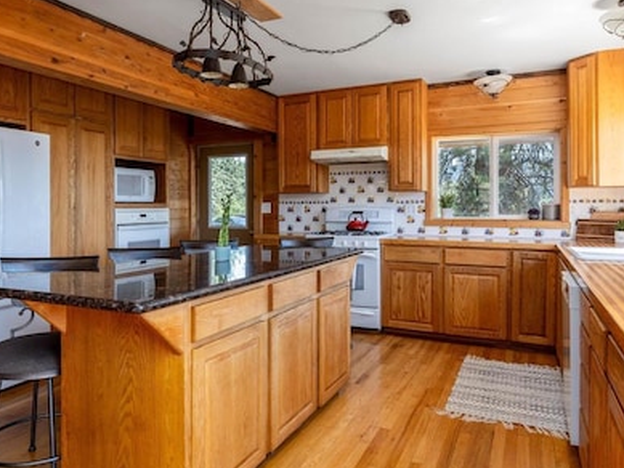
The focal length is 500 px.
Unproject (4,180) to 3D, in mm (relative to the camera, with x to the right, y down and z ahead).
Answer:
(-1920, -336, 3021)

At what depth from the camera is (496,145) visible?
4.73m

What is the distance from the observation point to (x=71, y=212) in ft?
12.6

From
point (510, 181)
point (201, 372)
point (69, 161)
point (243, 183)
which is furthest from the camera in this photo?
point (243, 183)

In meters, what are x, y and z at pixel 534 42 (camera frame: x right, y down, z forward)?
(1.54, -1.34, 3.52)

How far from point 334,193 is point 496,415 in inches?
114

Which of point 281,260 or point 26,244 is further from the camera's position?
point 26,244

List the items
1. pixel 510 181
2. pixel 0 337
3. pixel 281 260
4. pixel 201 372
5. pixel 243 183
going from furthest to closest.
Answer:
pixel 243 183 > pixel 510 181 > pixel 0 337 > pixel 281 260 > pixel 201 372

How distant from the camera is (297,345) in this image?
2.54m

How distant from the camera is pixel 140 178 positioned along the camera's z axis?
470 centimetres

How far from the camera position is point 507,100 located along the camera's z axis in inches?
176

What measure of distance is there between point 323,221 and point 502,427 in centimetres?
295

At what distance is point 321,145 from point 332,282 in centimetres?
233

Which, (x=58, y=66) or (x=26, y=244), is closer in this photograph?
(x=58, y=66)

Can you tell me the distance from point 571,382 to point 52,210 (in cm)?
351

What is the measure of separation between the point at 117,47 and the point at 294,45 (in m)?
1.19

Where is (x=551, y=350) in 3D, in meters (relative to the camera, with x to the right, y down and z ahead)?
(1.89, 0.91, 4.19)

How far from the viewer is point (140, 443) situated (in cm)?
180

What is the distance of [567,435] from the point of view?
8.87 feet

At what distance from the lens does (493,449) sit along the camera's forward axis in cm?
255

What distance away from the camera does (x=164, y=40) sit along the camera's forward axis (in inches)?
129

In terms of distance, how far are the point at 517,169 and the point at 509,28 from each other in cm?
174

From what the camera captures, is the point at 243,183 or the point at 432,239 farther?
the point at 243,183
